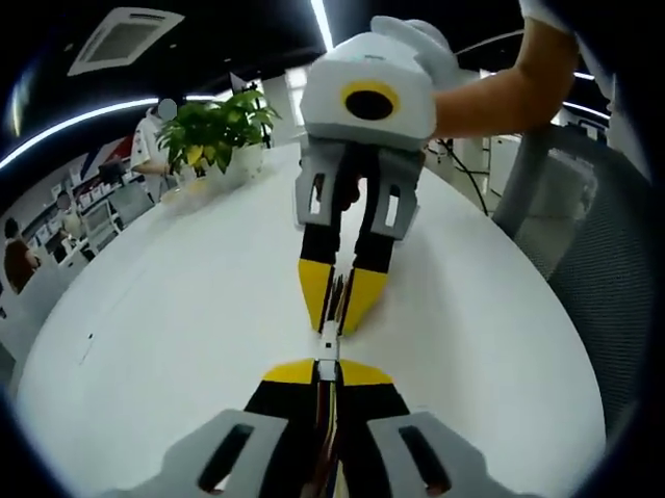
How far apart are point [338, 141] and point [331, 343] in real space, point to point?
A. 0.252 m
B. 0.132 m
C. 0.482 m
D. 0.921 m
B
Distance, point [223, 96] to point [265, 79]?
A. 1.082 m
B. 0.556 m
A
is point [223, 96] closer than 1.9 m to the camera
A. No
B. Yes
A
Quick one: depth of point [265, 79]?
A. 5.728 m
B. 3.624 m
C. 2.294 m
D. 1.451 m
B
distance point [222, 302] and point [289, 103]
A. 4.987 m
B. 9.753 m
C. 37.300 m
D. 19.073 m
A
Find the depth of point [331, 343].
A. 0.129 m
B. 0.075 m
A
